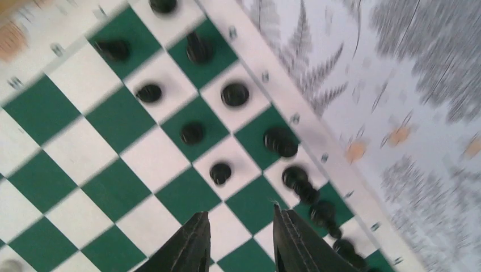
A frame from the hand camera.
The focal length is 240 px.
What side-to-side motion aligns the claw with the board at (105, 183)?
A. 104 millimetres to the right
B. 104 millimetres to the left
B.
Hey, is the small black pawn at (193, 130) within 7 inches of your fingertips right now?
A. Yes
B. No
A.
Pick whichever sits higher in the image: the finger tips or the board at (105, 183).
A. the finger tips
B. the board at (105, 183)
B.
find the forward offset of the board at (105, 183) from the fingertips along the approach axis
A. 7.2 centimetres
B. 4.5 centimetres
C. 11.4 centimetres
A.
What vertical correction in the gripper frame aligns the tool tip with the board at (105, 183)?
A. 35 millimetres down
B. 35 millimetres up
A.
